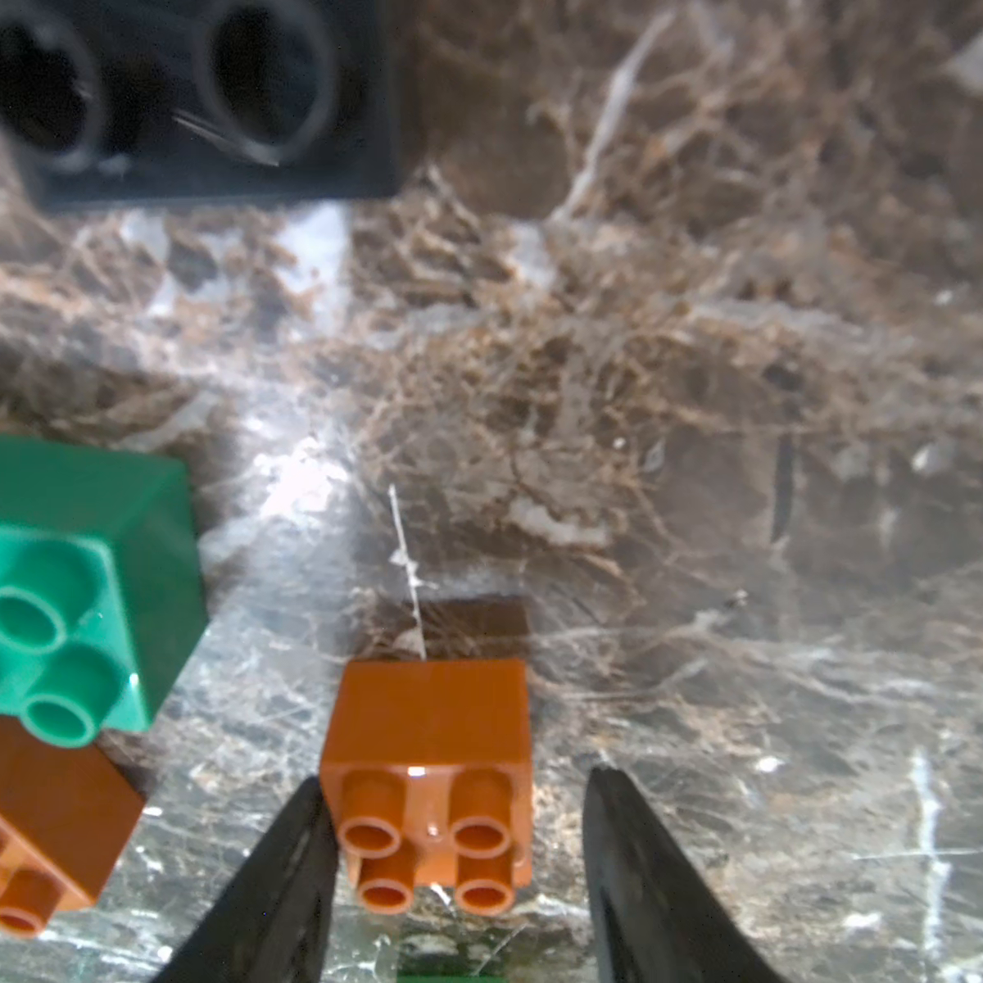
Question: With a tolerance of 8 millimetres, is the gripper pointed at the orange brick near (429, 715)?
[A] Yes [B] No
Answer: [B]

